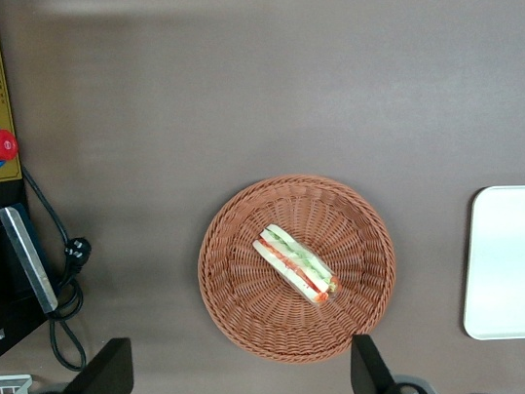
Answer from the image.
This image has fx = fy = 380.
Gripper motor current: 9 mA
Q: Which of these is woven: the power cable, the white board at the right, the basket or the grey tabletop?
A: Basket
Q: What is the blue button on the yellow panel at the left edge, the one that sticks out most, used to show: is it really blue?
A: No, that button is red.
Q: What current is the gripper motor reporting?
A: The gripper motor is reporting a current of 9 mA.
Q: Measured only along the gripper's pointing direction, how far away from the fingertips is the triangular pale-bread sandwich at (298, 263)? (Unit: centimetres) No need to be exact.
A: 34 centimeters
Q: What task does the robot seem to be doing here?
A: Handling a packaged sandwich at a basket
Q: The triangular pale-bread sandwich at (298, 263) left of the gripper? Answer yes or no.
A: No
